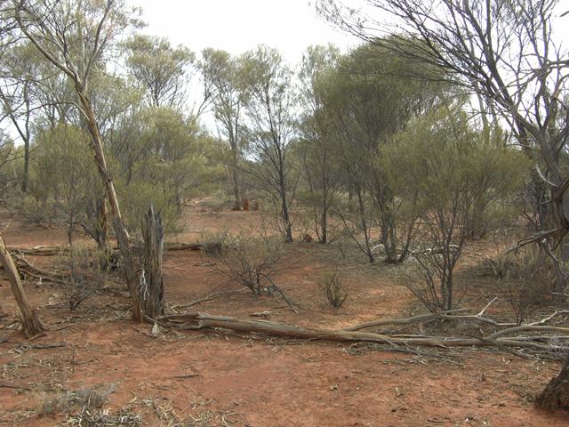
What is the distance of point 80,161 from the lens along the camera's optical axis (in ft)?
33.9

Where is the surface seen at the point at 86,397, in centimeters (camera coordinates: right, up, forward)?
(-164, -153, 387)

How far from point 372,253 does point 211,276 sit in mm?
4809

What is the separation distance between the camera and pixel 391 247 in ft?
39.0

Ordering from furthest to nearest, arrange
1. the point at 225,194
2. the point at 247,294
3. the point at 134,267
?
the point at 225,194
the point at 247,294
the point at 134,267

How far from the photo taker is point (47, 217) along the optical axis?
1480 cm

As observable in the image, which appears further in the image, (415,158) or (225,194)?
(225,194)

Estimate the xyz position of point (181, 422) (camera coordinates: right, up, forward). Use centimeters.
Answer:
(-81, -165, 368)

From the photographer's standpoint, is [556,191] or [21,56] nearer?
[556,191]

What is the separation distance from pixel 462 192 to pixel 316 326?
280 centimetres

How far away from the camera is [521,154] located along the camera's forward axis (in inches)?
271

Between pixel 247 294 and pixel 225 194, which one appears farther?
pixel 225 194

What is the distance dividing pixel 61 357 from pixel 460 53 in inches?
301

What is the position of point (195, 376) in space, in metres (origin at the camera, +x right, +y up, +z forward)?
(-0.91, -1.65, 4.72)

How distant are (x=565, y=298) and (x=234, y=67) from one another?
80.8ft

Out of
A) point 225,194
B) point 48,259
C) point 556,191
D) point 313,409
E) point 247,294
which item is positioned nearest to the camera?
point 556,191

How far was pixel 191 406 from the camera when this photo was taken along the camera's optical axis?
3994 millimetres

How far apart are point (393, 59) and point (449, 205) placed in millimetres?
4647

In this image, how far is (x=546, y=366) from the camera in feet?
15.5

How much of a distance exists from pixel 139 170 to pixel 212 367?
10479 millimetres

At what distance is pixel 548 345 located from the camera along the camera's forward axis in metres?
5.05

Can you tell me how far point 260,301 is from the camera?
8.42 metres

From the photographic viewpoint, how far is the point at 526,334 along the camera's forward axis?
5895 millimetres
